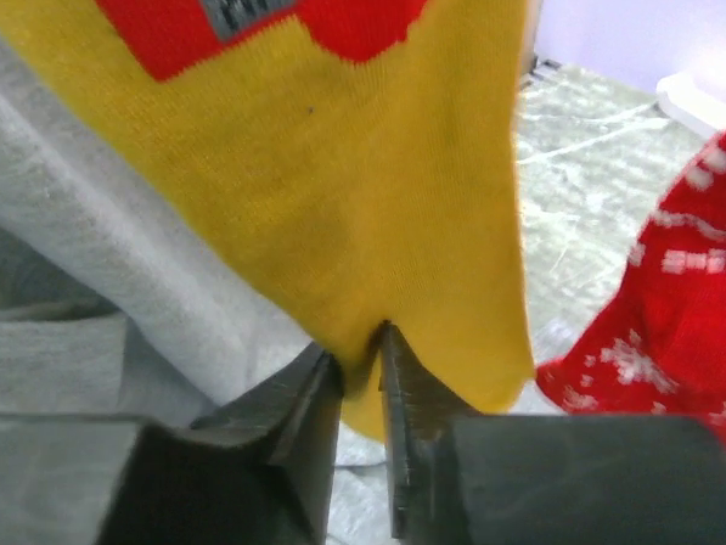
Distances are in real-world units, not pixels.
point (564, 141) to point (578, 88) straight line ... 4 inches.
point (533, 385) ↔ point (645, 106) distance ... 14 inches.
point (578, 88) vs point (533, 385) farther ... Point (578, 88).
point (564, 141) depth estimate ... 18 inches.
